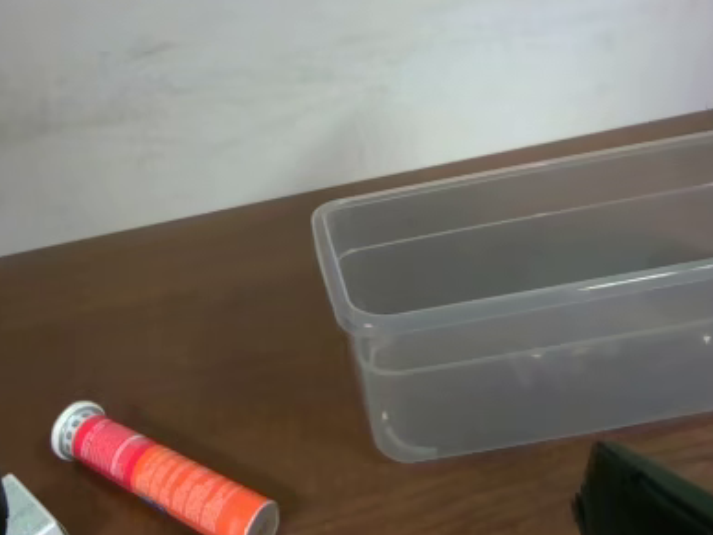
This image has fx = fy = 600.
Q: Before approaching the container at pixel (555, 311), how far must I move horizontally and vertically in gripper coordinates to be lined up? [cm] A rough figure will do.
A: right 11 and down 6
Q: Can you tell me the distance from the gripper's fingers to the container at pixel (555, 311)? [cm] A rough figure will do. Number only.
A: 19
